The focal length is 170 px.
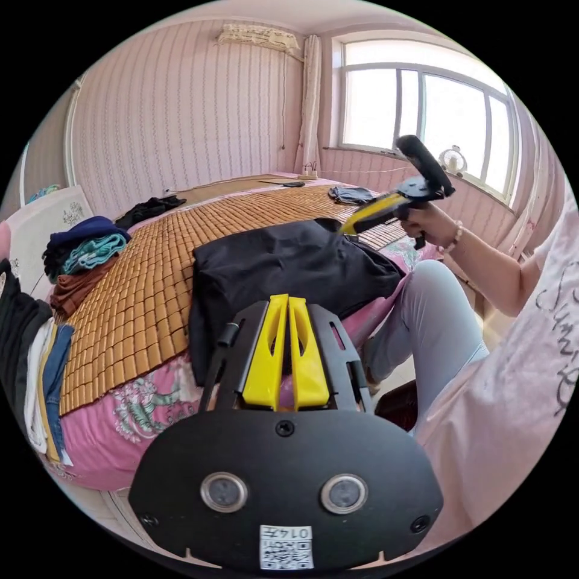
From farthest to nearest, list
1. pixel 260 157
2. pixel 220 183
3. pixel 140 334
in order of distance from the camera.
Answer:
1. pixel 260 157
2. pixel 220 183
3. pixel 140 334

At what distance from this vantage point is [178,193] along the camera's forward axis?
1417 mm

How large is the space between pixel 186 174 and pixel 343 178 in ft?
6.498

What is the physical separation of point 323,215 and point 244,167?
6.258 feet

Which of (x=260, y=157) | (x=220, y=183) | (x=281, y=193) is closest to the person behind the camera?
(x=281, y=193)

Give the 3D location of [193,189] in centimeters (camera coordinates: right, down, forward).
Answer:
(-105.6, -114.7, 145.3)

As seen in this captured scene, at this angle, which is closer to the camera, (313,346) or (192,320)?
(313,346)

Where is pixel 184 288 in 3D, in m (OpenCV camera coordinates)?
(-0.227, -0.015, 0.322)

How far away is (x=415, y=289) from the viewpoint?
42.0cm

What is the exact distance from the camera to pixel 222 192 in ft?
3.670

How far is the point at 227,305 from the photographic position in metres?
0.264

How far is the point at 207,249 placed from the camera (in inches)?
14.56

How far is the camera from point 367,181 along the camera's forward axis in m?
1.691

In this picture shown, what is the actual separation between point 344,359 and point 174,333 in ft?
0.921

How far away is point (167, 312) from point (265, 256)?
23.2 centimetres

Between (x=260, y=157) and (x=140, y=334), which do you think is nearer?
(x=140, y=334)

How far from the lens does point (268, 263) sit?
338 millimetres

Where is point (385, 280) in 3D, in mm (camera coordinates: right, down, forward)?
(195, -31, 321)

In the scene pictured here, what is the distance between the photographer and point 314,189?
1097 mm

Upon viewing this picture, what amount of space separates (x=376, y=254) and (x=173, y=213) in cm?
103.0

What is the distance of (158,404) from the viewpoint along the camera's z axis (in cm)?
16.8

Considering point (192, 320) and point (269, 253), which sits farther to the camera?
point (269, 253)

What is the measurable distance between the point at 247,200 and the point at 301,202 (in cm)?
30.4
